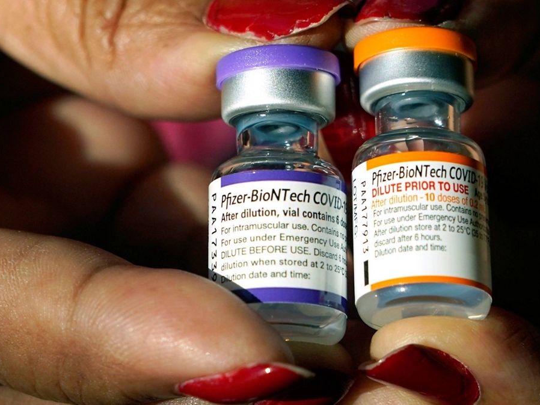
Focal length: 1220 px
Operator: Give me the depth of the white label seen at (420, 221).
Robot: 139 millimetres.
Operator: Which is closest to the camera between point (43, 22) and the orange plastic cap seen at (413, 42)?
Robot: The orange plastic cap seen at (413, 42).
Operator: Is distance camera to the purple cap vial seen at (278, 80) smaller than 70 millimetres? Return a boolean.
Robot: False
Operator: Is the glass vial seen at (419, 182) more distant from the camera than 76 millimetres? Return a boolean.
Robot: True
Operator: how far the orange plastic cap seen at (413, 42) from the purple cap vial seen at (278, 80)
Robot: 17 millimetres.
